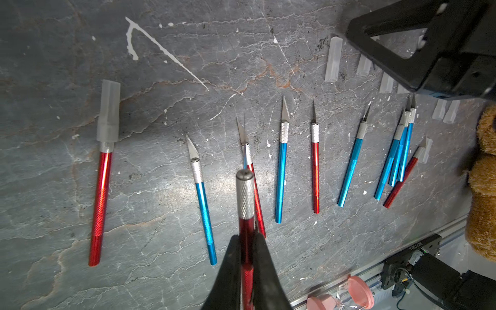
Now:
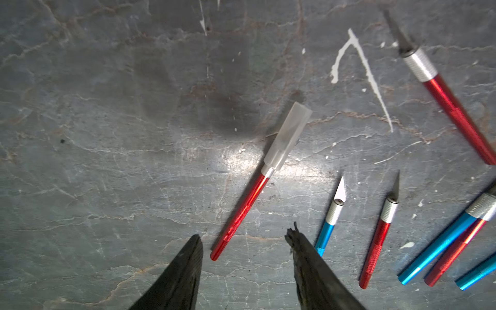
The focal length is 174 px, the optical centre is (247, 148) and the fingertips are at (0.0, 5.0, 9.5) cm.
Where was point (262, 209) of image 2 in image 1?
[128, 191]
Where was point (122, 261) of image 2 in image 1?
out of view
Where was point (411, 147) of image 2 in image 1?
[232, 100]
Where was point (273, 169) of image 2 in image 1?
[106, 143]
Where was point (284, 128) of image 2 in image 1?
[102, 104]
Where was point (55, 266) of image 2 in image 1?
out of view
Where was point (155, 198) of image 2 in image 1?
out of view
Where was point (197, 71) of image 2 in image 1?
out of view
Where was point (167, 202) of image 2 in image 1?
[7, 217]
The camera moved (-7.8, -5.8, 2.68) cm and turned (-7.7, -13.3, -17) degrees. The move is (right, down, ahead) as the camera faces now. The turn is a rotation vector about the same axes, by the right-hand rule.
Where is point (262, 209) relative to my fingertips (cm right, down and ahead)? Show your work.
In image 1: (128, 191)
Lens distortion: small
Without the rotation = (128, 191) rotated by (7.7, 13.3, 17) degrees = (177, 137)
Shift in x = 177 - 262 = -85 px
Pixels from centre = 177 - 247 = -70 px
Depth = (focal length · move right - pixels from centre · move ahead) / shift = (174 · (-7.8) - (-70) · 2.68) / (-85) = (-1357.2 - (-187.6)) / (-85) = -1169.6 / (-85) = 13.8 cm
Right of the camera ≈ 1.2 cm
Down from the camera ≈ 4.5 cm
Offset = (right, down, depth) - fingertips = (1.2, 4.5, 13.8) - (0.0, 5.0, 9.5) = (1.2, -0.5, 4.3) cm
If I closed now, would that point be between the fingertips? no
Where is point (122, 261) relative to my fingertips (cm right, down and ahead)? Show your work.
In image 1: out of view, so can't triangulate
Estimated depth ≈ 15.8 cm
Right of the camera ≈ -11.4 cm
Down from the camera ≈ 9.7 cm
Offset = (right, down, depth) - fingertips = (-11.4, 9.7, 15.8) - (0.0, 5.0, 9.5) = (-11.4, 4.7, 6.3) cm
If I closed now, would that point be between the fingertips? no
